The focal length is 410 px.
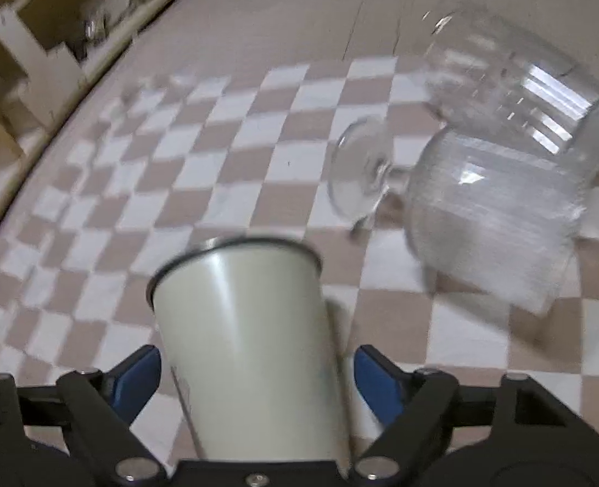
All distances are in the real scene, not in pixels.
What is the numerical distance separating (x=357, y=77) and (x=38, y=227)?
36.7cm

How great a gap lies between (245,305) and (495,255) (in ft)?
0.33

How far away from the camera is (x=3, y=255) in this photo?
0.37 metres

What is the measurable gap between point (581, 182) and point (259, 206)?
0.20m

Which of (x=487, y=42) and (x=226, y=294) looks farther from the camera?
(x=487, y=42)

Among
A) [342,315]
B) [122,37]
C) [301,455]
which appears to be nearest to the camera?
[301,455]

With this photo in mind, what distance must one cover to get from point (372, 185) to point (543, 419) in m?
0.17

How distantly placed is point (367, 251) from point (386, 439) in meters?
0.17

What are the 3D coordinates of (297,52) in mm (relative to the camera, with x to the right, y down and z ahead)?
(2, -254, 506)

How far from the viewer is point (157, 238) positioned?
28.3cm

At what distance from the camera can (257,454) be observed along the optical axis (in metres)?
0.12

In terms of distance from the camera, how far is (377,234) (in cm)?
23.1

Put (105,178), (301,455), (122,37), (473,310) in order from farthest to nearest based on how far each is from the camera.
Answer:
(122,37) → (105,178) → (473,310) → (301,455)

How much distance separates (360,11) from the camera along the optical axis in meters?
0.55

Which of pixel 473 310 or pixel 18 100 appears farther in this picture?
pixel 18 100

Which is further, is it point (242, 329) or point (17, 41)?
point (17, 41)

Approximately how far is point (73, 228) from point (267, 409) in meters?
0.28

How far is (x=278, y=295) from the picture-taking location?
0.15m

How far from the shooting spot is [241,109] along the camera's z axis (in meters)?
0.34

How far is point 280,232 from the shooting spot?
0.831 ft

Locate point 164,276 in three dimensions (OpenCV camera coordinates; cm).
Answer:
(-5.4, 1.3, 15.8)

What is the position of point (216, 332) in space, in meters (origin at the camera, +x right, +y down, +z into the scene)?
(-0.030, 0.032, 0.143)

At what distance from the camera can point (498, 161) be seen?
0.497ft
